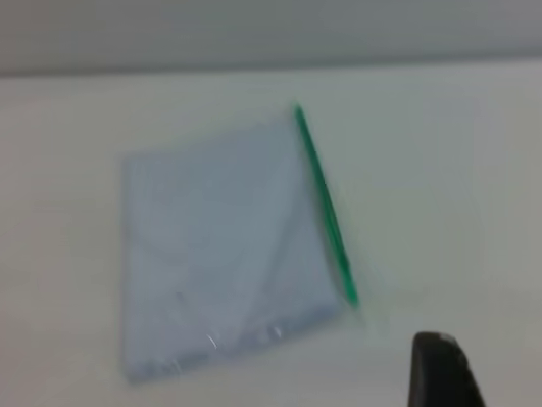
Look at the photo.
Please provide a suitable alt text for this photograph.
A translucent pouch with a coloured strip along one edge lies on a pale surface.
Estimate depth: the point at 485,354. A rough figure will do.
Maybe 18 in.
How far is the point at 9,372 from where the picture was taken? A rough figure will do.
That's 21 in.
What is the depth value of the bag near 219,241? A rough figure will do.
The depth is 22 in.
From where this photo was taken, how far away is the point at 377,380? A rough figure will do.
I'd say 19 in.
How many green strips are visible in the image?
One green strip.
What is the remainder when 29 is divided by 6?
The remainder is 5.
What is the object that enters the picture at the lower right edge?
It is a dark, rounded tip that appears to be a finger of the gripper.
